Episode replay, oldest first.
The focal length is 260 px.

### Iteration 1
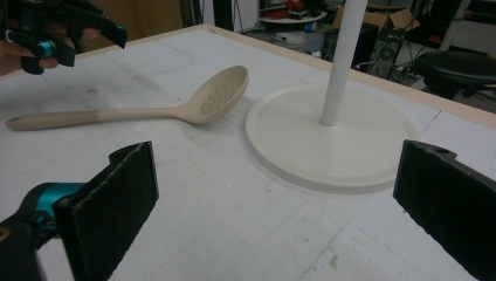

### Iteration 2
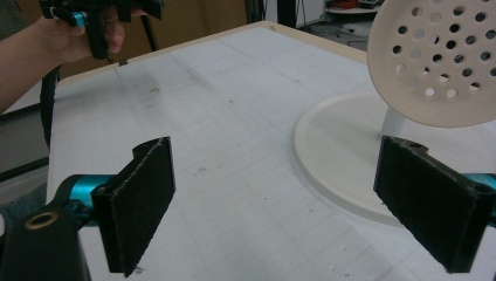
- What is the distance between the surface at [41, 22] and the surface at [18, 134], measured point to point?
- 64.4 inches.
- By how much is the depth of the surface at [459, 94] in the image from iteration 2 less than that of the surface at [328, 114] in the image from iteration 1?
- 5.2 inches.
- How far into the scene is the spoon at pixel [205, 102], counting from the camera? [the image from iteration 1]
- 14.0 inches.
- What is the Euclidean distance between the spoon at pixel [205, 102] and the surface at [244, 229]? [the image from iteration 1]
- 7.9 inches.
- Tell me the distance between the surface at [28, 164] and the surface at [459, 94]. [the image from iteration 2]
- 67.9 inches.
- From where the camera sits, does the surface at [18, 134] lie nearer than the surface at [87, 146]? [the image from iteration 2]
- No.
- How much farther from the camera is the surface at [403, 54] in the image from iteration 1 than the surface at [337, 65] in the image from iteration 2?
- 66.6 inches.
